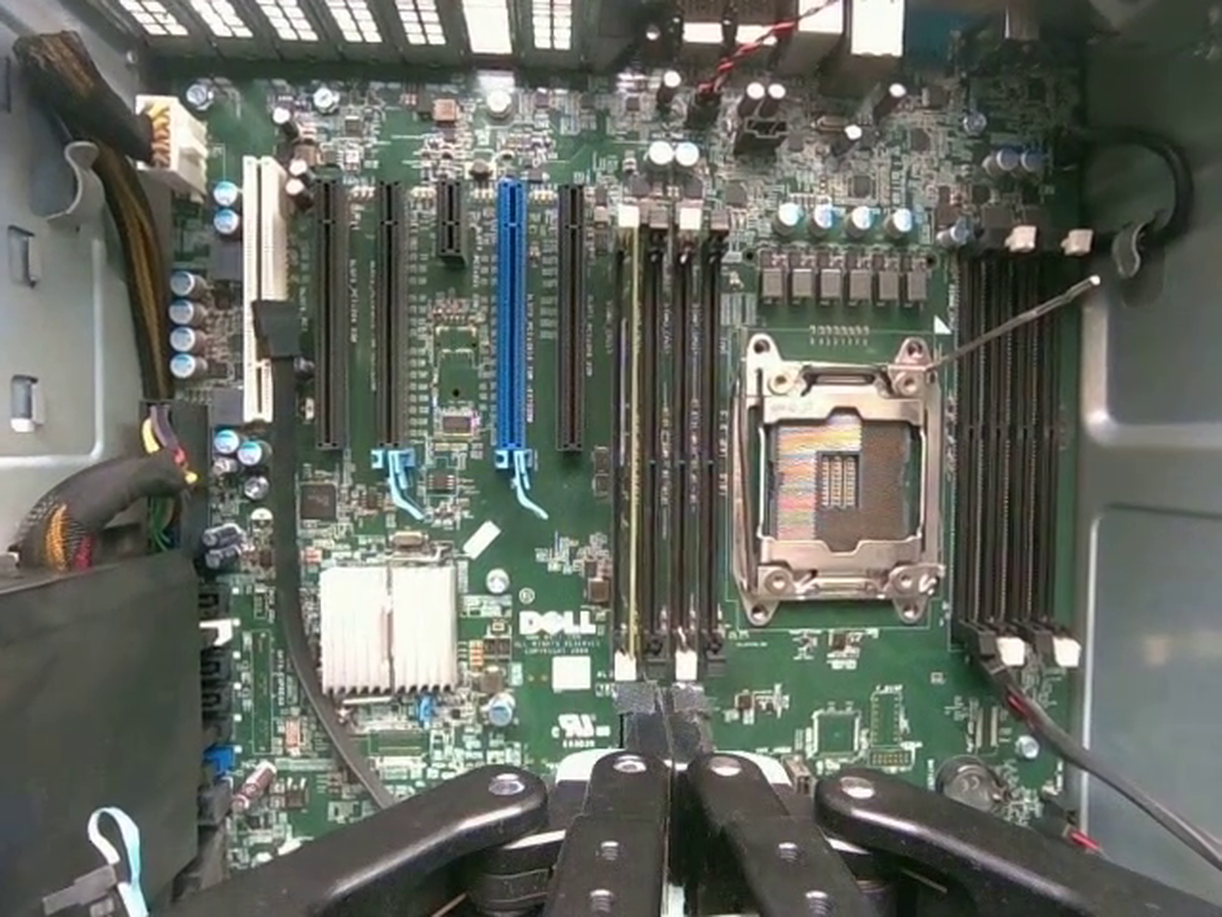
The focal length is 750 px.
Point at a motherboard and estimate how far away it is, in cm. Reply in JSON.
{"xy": [642, 444], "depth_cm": 26.3}
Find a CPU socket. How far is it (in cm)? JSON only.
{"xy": [833, 440], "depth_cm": 26.8}
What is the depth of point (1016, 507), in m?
0.271
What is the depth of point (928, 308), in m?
0.272
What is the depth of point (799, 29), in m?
0.237
